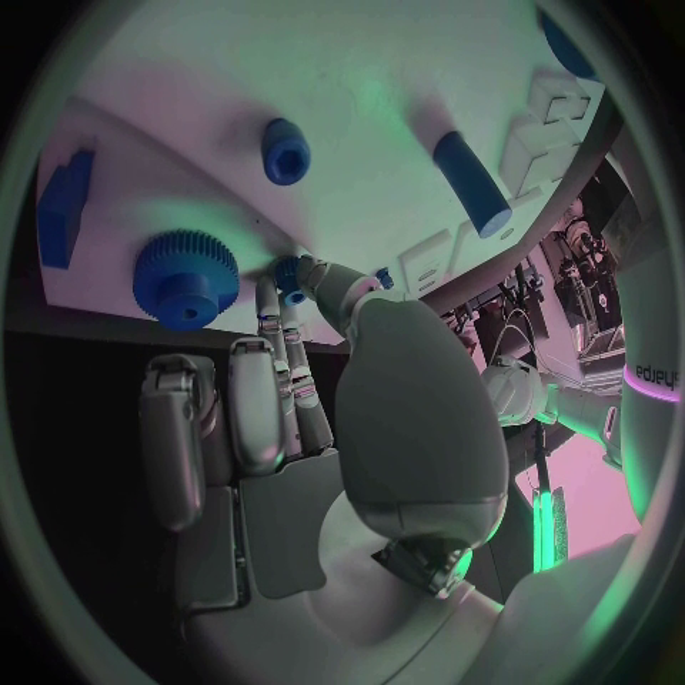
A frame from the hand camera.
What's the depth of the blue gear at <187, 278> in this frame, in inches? ~3.1 inches
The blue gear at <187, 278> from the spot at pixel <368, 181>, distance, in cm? ~9.9 centimeters
